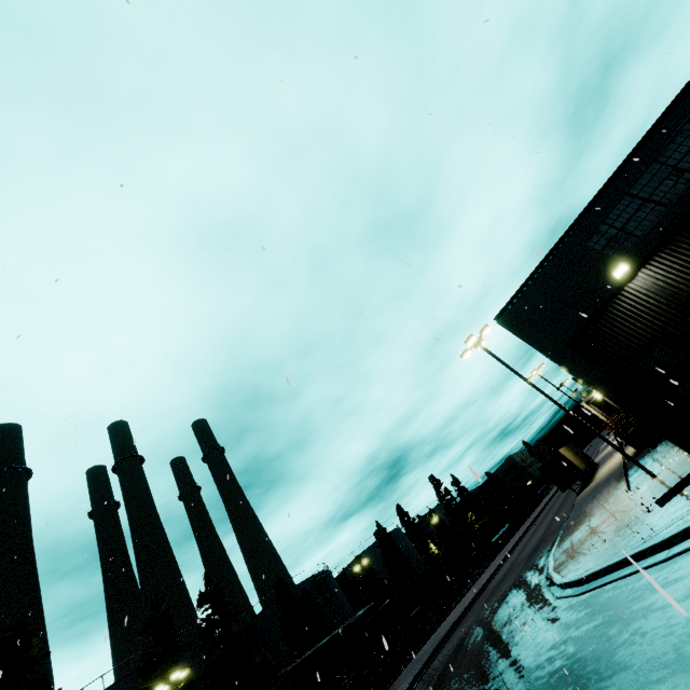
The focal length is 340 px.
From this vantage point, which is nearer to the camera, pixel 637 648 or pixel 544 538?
pixel 637 648

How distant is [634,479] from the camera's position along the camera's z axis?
18781 millimetres

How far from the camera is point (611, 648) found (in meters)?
7.20

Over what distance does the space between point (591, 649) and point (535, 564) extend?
648 inches

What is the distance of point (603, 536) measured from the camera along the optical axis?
13.6 m

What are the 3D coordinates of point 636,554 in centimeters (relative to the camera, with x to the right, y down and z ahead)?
(798, 574, 944)

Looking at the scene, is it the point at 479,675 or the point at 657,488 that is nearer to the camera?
the point at 657,488

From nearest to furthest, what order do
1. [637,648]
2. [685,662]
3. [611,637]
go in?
1. [685,662]
2. [637,648]
3. [611,637]

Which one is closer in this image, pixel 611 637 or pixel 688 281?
pixel 611 637

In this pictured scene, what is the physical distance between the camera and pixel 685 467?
11.4 m

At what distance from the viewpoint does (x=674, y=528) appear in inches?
342

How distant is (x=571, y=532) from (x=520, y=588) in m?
4.32

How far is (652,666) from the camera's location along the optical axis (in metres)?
5.77

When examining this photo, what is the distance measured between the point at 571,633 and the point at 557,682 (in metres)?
2.07

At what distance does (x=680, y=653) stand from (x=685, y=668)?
0.42 metres

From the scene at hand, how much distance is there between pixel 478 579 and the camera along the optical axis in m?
43.1

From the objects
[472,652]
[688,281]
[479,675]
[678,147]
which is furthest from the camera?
[472,652]

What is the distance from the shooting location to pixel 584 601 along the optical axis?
34.5 ft

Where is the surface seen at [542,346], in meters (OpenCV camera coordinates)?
(7.63, 0.06, 13.31)

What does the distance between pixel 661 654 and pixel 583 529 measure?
1360 cm

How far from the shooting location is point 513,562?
30875 millimetres

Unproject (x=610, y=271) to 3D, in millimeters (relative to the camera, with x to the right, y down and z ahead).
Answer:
(9629, -2676, 12500)

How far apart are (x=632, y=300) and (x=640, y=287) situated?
1.63 ft
